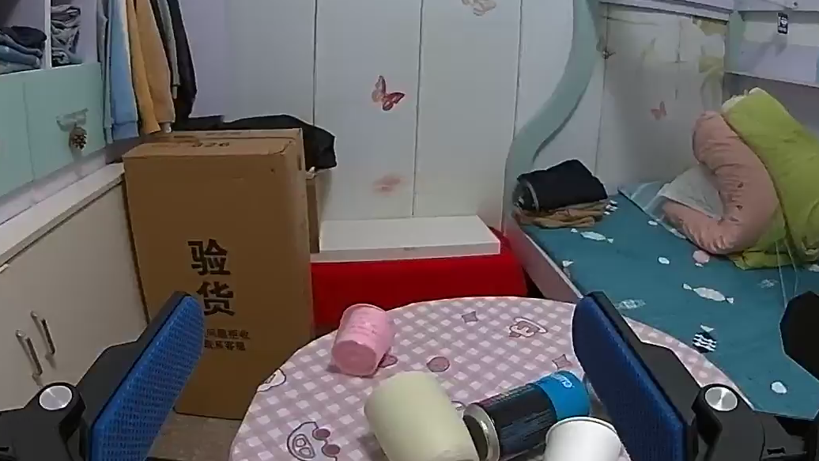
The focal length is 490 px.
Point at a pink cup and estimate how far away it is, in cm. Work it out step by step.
Position in the image: (362, 340)
Opposite edges: (336, 330), (388, 352)
Span in pixels = √((388 − 336)² + (352 − 330)²) = 56 px
Physical span ≈ 6.3 cm
Distance from the camera = focal length × physical span / span in pixels = 490 × 6.3 / 56 = 55.1 cm
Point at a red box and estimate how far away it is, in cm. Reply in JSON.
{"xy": [420, 277], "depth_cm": 153.5}
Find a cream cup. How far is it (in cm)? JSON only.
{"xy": [424, 435], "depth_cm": 34.2}
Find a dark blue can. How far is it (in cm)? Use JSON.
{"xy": [526, 415], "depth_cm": 36.4}
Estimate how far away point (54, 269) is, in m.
0.758
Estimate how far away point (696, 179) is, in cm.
152.0
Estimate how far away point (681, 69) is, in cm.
185.3
